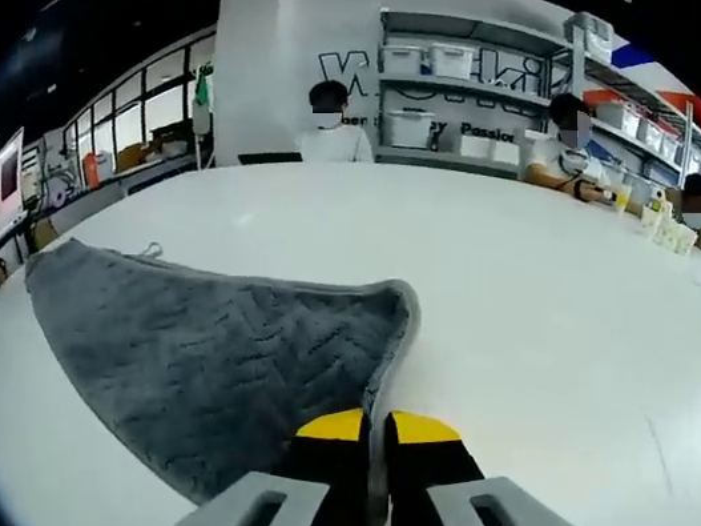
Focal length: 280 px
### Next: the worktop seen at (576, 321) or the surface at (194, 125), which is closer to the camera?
The worktop seen at (576, 321)

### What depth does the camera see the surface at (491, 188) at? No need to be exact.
Around 58 centimetres

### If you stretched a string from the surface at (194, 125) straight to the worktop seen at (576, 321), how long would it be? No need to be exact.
Around 274 centimetres

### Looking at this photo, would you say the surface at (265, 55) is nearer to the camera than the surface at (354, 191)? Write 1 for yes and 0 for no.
0

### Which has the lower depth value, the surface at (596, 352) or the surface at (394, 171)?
The surface at (596, 352)

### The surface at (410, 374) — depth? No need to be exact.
Around 16 centimetres

